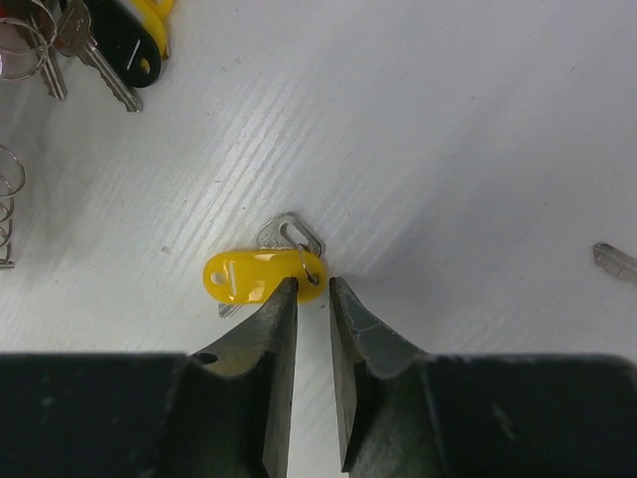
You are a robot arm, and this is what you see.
fingertip approach distance the stamped key at (74, 42) - 7.2 cm
gripper tip distance to the yellow tag at (237, 276) - 3.0 cm
the stamped key at (74, 42) lateral side relative to the gripper - left
